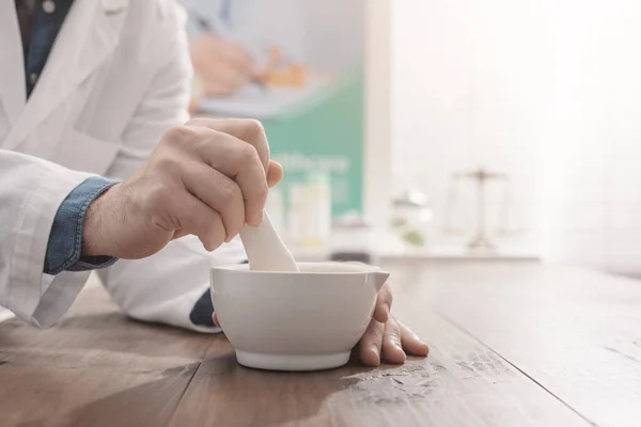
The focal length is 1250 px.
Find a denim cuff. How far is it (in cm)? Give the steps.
Position in the image: (73, 231)
Opposite edges: (60, 272), (91, 177)
Size in pixels = sqrt((91 - 60)**2 + (272 - 177)**2) = 100 px
Actual size ~ 6.9 cm
Distance = focal length * actual size / size in pixels = 1250 * 6.9 / 100 = 86.2 cm
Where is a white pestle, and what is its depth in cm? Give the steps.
Position in the image: (266, 248)
Opposite edges: (246, 224), (285, 270)
Size in pixels = sqrt((285 - 246)**2 + (270 - 224)**2) = 60 px
Actual size ~ 4.2 cm
Distance = focal length * actual size / size in pixels = 1250 * 4.2 / 60 = 87.5 cm
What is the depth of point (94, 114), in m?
1.214
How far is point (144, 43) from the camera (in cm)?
123.4
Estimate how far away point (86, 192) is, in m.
0.866
